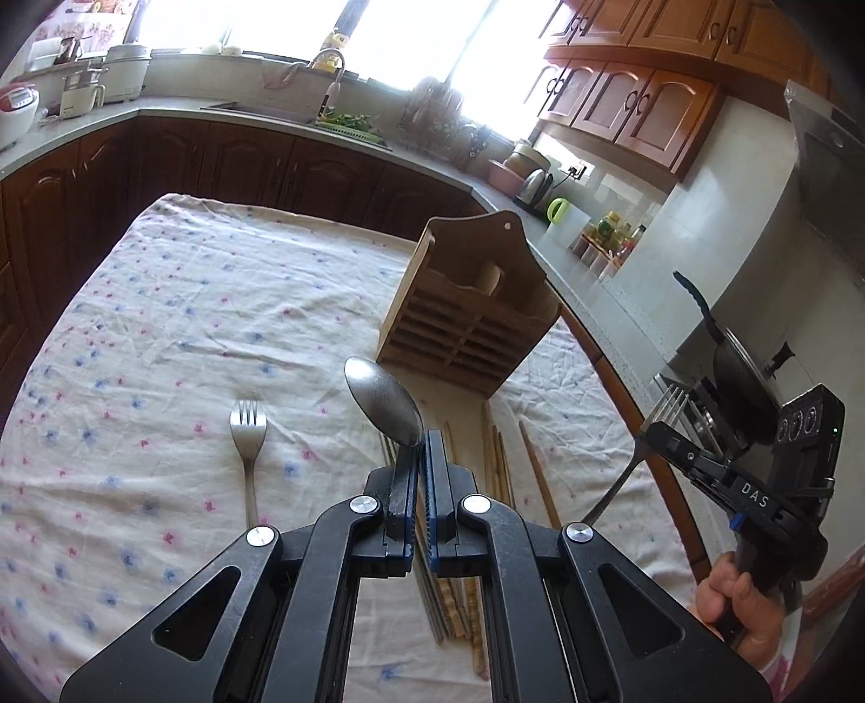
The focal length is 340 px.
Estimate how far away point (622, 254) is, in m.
1.02
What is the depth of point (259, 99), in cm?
114.6
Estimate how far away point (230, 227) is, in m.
0.41
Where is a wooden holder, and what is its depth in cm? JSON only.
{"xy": [473, 303], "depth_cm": 29.8}
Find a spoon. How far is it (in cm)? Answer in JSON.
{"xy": [383, 399], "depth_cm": 11.1}
